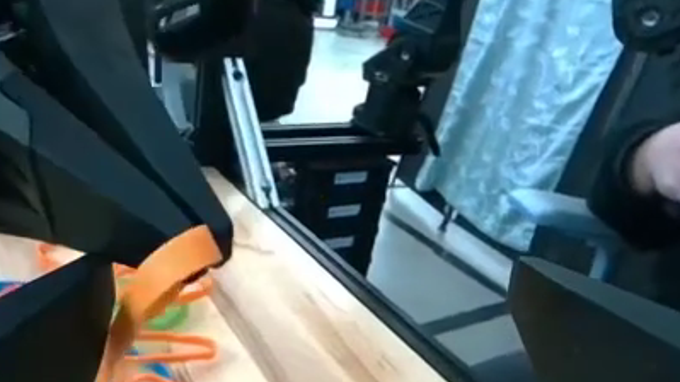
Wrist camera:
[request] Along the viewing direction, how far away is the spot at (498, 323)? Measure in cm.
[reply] 192.9 cm.
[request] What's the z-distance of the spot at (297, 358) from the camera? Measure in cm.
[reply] 31.2 cm.
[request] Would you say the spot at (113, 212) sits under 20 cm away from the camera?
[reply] Yep.
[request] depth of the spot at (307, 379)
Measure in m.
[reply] 0.298 m.
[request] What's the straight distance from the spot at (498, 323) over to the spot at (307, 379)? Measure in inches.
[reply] 69.0 in.
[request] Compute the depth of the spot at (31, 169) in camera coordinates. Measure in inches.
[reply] 3.7 in.
